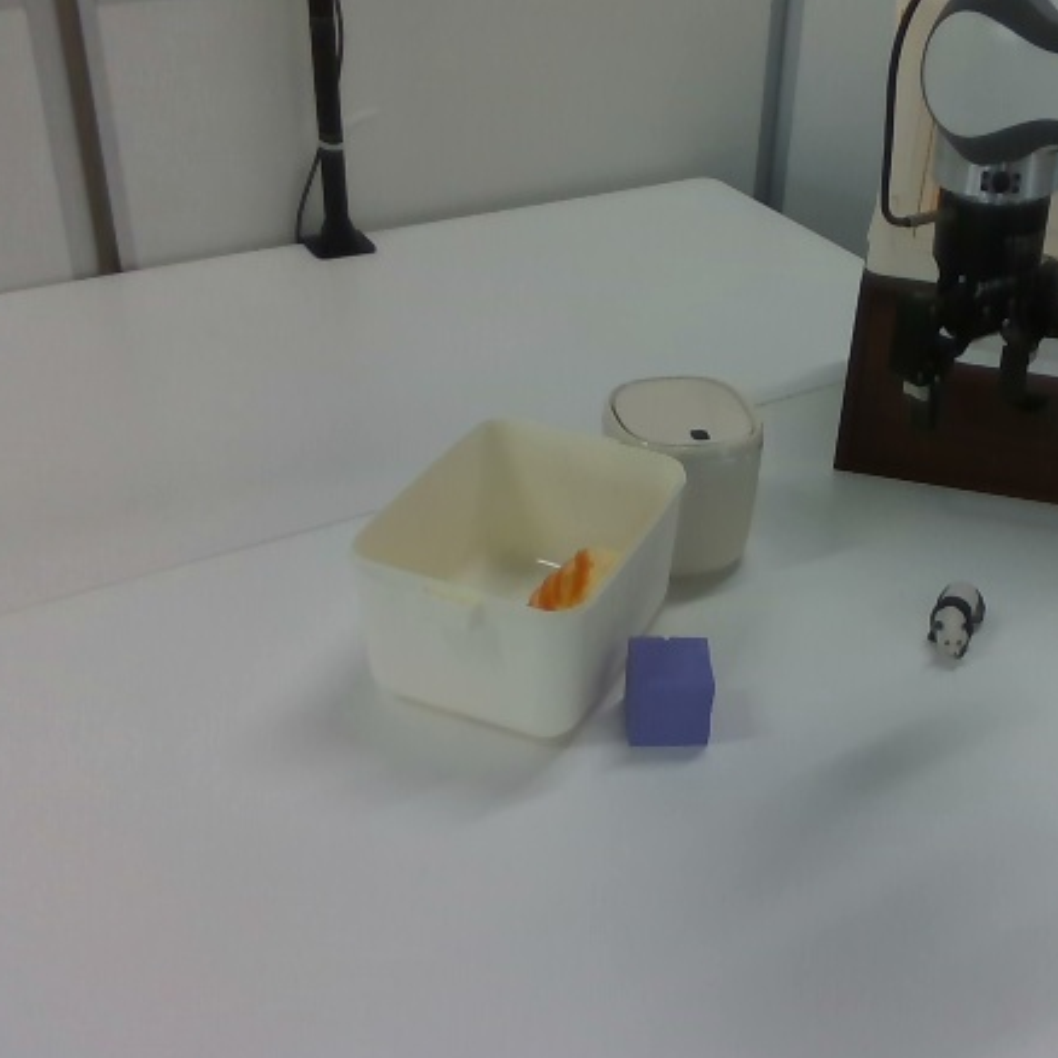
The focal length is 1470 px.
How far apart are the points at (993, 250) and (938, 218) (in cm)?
4.7
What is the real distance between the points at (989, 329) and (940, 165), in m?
0.125
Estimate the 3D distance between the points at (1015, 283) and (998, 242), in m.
0.065
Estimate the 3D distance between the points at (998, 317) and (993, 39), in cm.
27.4
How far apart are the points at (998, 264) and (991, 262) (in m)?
0.005
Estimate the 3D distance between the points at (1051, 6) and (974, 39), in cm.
4.3
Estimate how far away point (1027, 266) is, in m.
0.978
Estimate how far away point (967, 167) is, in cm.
93.9
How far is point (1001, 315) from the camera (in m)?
1.025
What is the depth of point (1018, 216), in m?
0.953
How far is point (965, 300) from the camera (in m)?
0.995
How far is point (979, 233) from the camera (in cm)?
96.1
